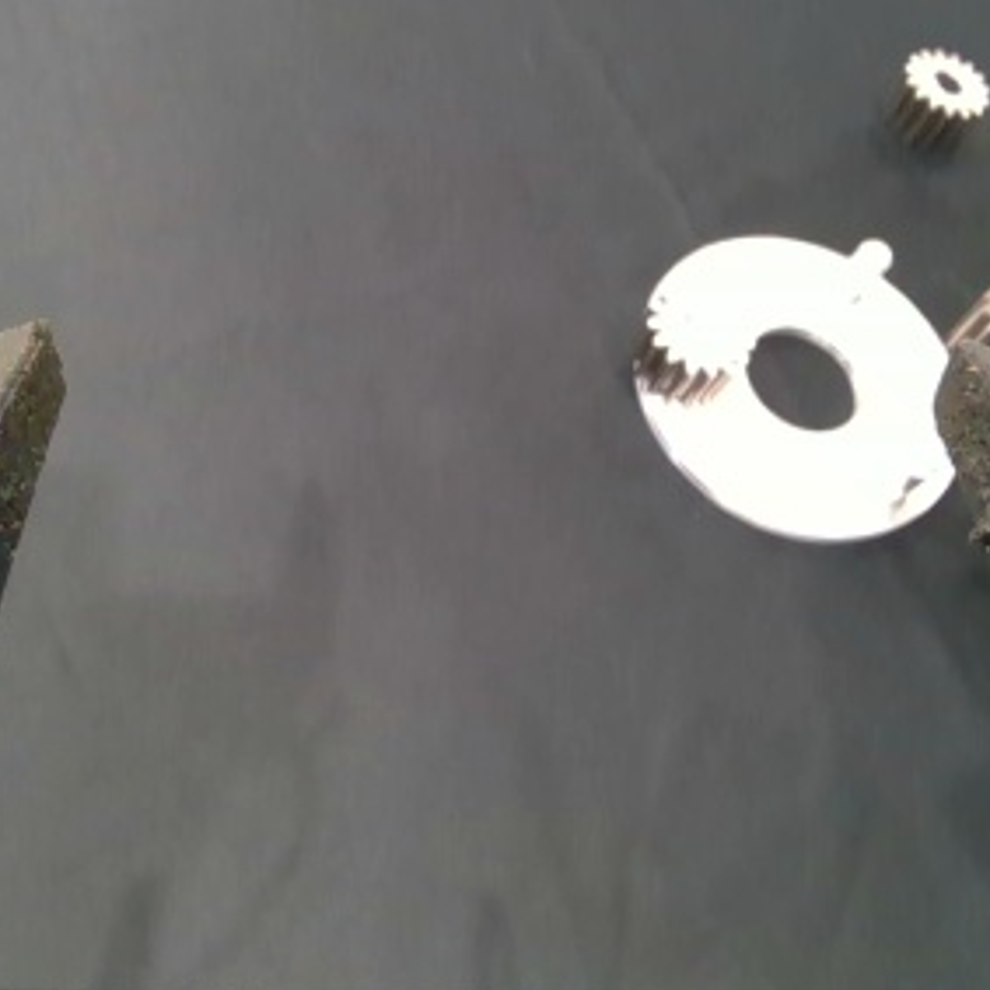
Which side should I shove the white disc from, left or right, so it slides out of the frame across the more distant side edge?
right

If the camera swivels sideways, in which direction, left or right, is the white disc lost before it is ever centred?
left

